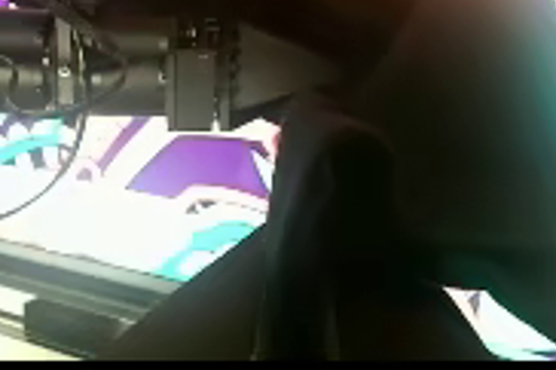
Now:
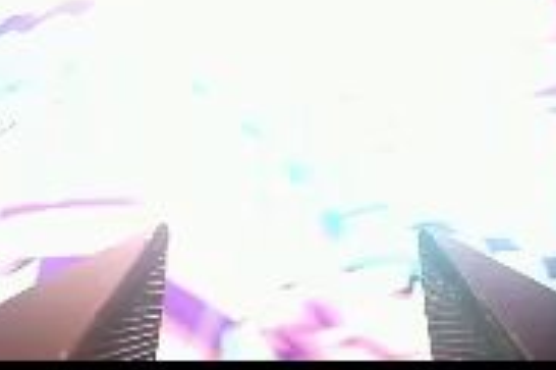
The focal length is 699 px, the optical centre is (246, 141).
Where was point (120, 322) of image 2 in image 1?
on the gripper
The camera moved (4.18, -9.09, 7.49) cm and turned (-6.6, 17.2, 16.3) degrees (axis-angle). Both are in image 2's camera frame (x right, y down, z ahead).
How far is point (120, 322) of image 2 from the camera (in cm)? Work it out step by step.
Match in image 1: it moves with the camera, so can't triangulate
Depth ≈ 13.1 cm
